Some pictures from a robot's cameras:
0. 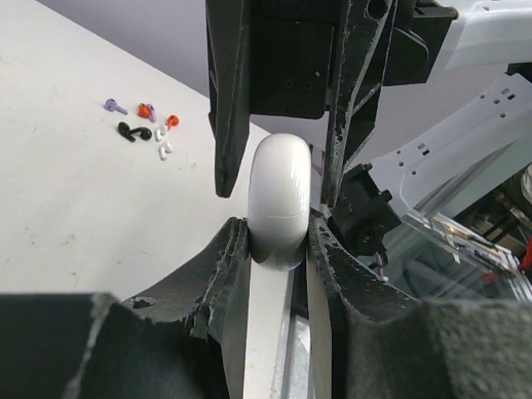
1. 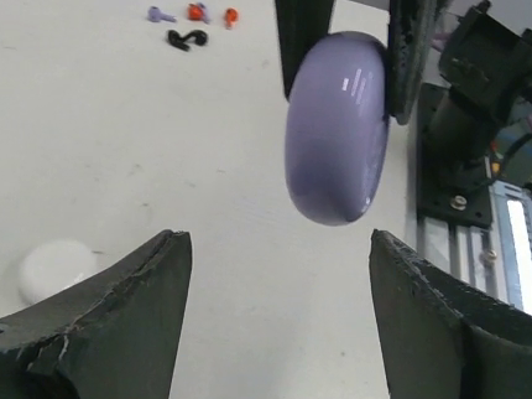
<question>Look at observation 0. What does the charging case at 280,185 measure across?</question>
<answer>approximately 0.8 inches</answer>
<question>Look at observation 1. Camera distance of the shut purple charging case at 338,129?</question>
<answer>approximately 4.1 inches</answer>
